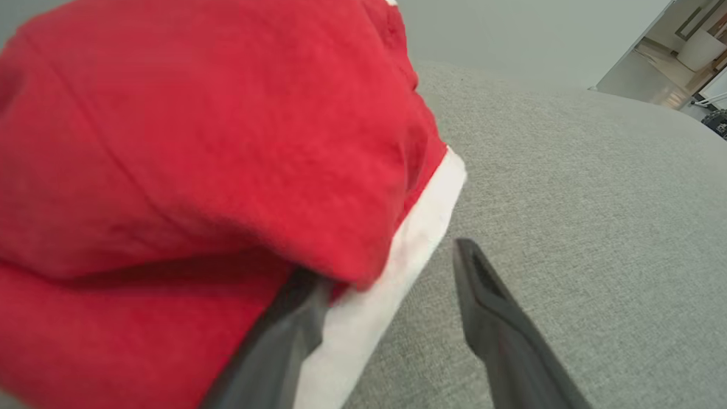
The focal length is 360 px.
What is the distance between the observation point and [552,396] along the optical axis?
6.0cm

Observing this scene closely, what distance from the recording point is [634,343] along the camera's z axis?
0.553 ft

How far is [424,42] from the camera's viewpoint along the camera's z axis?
2.147 feet

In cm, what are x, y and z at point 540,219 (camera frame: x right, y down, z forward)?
(10.6, 0.9, 21.0)

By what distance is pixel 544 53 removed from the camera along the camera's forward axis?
795mm

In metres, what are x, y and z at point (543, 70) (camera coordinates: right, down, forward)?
(0.424, -0.315, 0.833)

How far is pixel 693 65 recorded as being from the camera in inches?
137.81

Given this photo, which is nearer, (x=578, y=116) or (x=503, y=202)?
(x=503, y=202)

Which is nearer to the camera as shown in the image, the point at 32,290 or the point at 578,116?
the point at 32,290

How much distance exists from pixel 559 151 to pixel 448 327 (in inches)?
8.19

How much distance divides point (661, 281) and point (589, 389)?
0.12 meters

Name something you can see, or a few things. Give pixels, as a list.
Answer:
- bunched garment [166,138]

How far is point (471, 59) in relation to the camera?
722mm

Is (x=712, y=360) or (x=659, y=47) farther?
(x=659, y=47)

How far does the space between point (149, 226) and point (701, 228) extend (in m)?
0.39

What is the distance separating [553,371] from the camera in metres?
0.06

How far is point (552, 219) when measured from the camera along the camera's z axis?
0.21 meters

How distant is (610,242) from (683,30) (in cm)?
509.2
